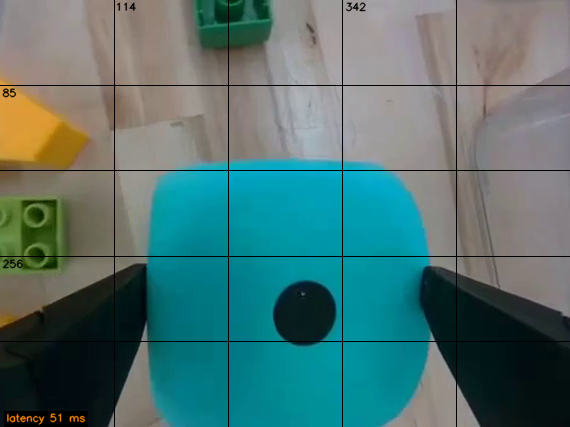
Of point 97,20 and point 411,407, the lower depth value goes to point 97,20.
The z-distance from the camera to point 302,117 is 0.185 metres.
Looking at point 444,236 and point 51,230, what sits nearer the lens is point 51,230.
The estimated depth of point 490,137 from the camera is 0.199 metres.
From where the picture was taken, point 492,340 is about 0.083 metres away.
